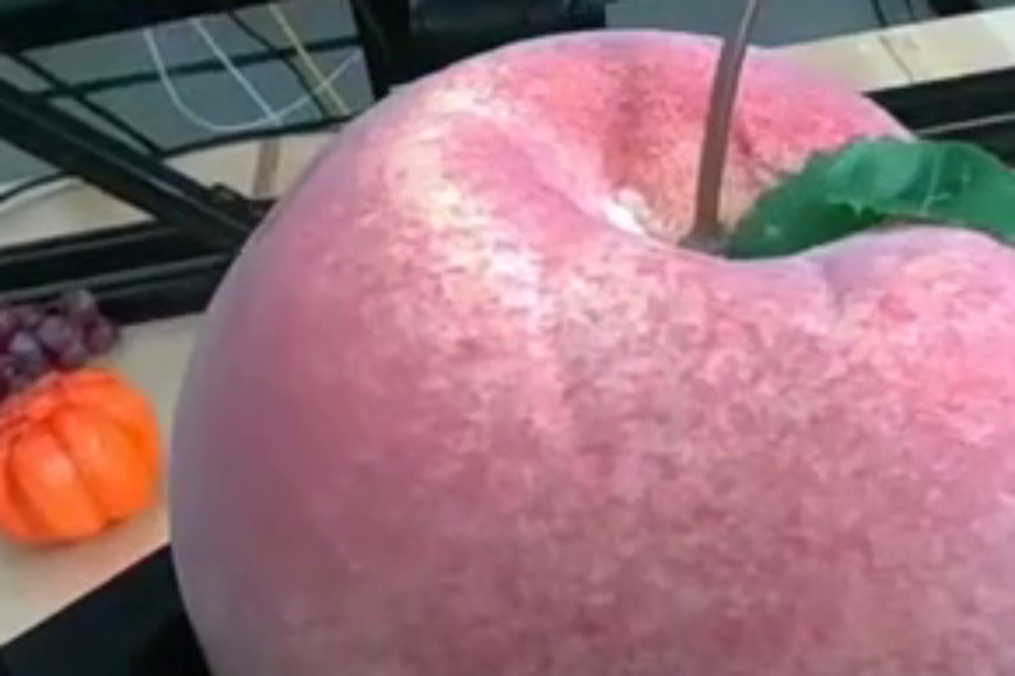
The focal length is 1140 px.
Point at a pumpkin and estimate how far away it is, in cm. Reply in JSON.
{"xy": [61, 453], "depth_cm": 46.9}
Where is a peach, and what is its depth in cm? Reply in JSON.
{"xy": [680, 481], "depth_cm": 6.6}
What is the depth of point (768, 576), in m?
0.065
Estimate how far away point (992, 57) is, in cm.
69.8
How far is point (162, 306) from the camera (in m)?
0.612
